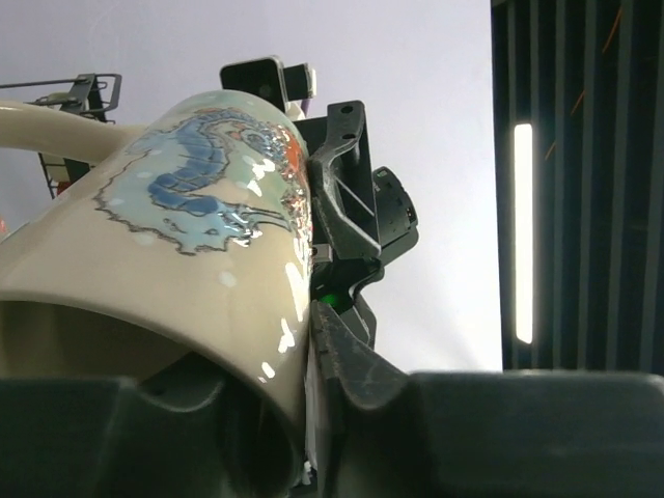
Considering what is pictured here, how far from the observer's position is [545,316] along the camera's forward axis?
2809mm

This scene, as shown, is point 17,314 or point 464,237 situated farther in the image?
point 464,237

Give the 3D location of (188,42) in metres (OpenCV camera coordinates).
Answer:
(-0.224, -0.322, 0.680)

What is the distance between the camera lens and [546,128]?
8.382ft

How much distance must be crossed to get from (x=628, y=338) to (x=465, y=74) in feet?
7.391

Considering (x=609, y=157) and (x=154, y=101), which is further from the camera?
(x=609, y=157)

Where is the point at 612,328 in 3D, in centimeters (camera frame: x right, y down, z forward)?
(150.8, 42.9, 254.1)

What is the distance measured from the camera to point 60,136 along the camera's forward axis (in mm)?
137

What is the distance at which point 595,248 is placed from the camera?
2565mm

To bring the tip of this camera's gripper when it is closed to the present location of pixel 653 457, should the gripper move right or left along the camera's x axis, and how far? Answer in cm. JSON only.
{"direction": "right", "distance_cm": 3.8}

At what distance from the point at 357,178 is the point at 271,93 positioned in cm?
9.9

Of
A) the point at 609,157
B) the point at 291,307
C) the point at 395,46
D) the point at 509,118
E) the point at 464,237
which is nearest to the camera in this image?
the point at 291,307

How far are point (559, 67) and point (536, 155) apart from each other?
0.450 m

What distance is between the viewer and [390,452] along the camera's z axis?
4.4cm

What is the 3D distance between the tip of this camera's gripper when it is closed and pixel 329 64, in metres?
0.697

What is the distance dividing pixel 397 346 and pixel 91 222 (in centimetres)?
88.1

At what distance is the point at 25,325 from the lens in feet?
0.374

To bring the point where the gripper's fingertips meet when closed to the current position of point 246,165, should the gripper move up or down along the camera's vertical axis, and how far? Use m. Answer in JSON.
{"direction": "up", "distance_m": 0.044}

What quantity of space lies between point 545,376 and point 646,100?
9.079ft

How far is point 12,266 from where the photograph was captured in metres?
0.078

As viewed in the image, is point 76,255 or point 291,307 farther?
point 291,307

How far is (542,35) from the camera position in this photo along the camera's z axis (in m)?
2.472

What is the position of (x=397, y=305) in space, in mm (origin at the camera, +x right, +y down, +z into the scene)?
(129, 113, 908)

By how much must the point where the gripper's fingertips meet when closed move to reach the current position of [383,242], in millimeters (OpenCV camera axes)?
(55, -24, 208)

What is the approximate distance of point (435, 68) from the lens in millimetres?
831

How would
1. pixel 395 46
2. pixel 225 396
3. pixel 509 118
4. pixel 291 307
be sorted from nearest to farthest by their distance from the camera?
1. pixel 225 396
2. pixel 291 307
3. pixel 395 46
4. pixel 509 118

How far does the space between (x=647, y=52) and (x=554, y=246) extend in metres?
1.032
